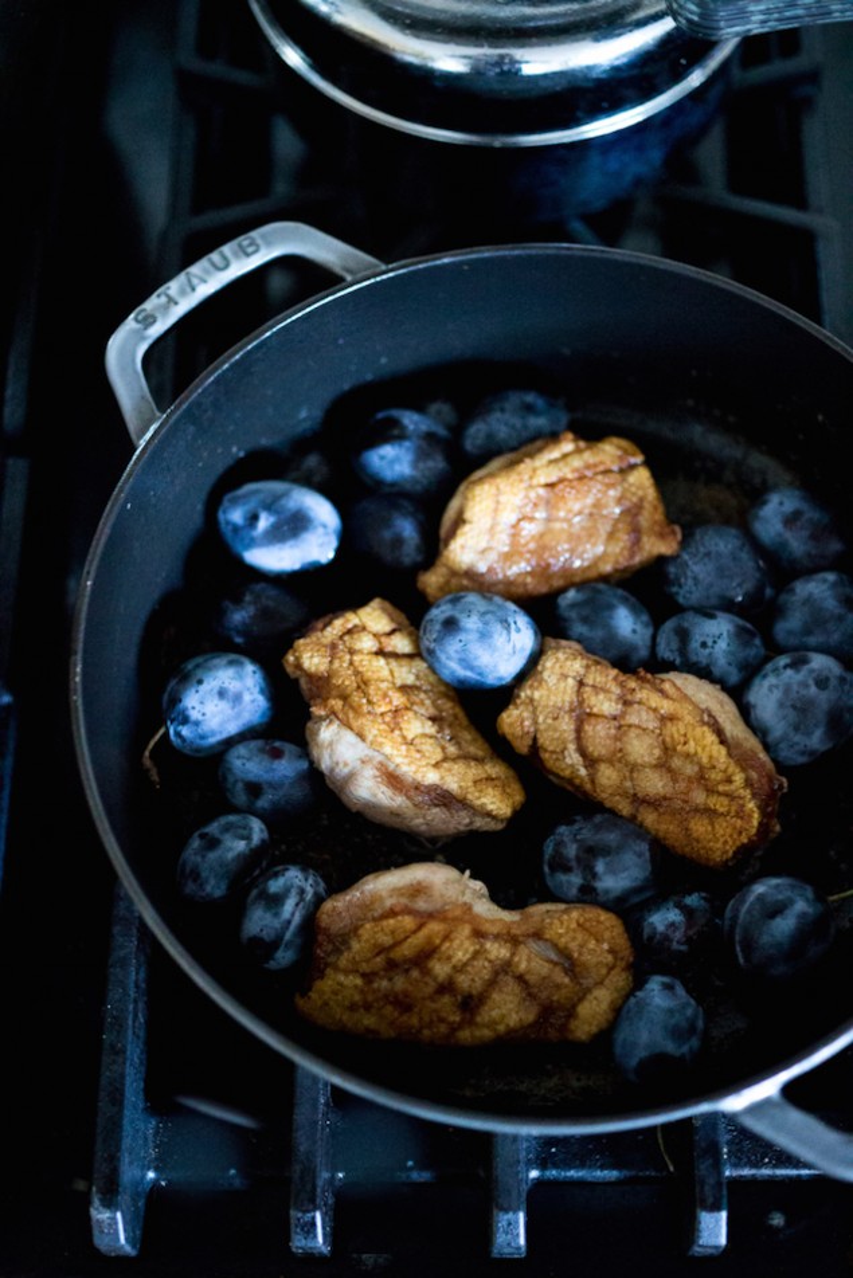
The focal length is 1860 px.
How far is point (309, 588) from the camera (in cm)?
72.0
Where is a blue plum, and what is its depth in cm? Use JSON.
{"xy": [280, 526], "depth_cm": 69.5}
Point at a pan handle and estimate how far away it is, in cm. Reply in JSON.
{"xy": [204, 289], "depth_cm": 67.0}
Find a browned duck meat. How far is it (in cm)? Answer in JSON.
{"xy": [461, 963], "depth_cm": 63.3}
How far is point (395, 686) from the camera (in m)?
0.676
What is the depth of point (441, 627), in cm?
66.4
